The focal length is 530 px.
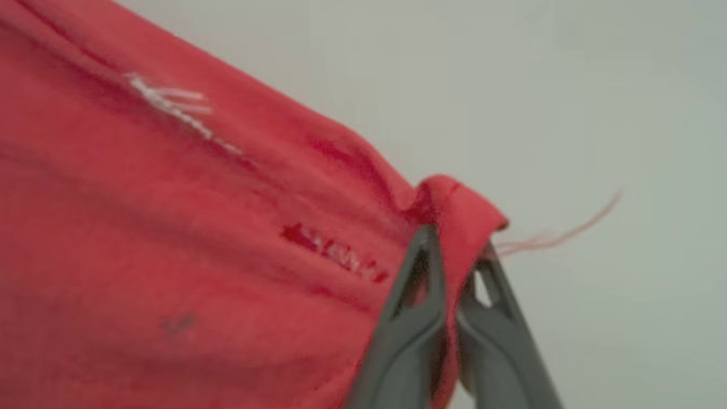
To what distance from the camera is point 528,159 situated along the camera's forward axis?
254mm

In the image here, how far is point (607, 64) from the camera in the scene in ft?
0.816

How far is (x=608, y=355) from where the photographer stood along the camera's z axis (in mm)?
256

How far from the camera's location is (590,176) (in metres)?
0.254

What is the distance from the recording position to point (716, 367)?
25.3 centimetres

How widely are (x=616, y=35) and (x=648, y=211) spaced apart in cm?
9.1

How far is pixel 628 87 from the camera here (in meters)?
0.248

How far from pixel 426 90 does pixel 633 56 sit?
0.106 meters

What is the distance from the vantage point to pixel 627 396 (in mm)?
256

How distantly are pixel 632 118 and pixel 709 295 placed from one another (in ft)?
0.339

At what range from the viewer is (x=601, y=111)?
0.824 feet

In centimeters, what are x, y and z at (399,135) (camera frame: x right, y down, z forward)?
(1.7, -3.3, 25.2)

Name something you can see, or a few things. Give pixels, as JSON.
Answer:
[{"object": "loose thread", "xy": [585, 228]}, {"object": "garment", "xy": [32, 258]}]

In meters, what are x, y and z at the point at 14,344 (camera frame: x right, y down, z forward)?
(-0.142, 0.058, 0.233)

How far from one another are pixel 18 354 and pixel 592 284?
0.852 ft
